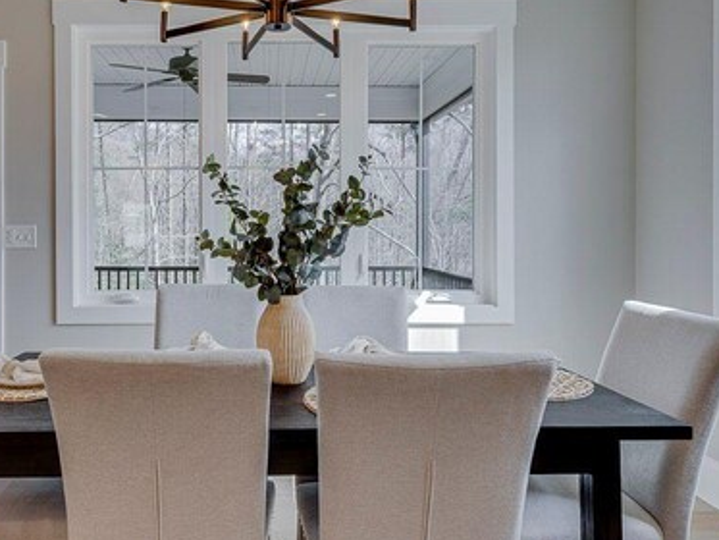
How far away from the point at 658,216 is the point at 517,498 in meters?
2.51

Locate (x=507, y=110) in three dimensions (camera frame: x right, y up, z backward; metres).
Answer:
(0.74, 0.81, -3.67)

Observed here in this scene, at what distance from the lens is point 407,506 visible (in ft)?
4.63

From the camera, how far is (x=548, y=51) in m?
3.70

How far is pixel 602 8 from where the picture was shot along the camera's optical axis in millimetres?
3709

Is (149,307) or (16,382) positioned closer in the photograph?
(16,382)

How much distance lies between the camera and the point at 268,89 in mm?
3598

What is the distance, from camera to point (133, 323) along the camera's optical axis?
349 cm

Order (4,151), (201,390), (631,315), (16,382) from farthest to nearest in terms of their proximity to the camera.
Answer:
(4,151)
(631,315)
(16,382)
(201,390)

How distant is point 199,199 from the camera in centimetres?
358

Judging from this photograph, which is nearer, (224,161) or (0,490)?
(0,490)

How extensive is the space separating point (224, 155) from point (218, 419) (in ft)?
7.90

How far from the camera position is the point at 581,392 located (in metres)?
1.88

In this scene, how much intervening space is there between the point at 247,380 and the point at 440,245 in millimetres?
2564

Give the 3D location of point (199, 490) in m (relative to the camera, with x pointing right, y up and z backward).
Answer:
(-0.32, -0.43, -1.40)

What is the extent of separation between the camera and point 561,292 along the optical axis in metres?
3.77

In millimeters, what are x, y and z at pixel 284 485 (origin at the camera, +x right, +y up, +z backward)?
(-354, -987, -3306)

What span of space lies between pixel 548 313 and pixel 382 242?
0.91 meters

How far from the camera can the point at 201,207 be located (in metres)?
3.57

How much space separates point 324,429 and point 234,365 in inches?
8.5

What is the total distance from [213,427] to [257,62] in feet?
8.68

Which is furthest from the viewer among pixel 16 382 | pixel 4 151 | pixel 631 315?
pixel 4 151
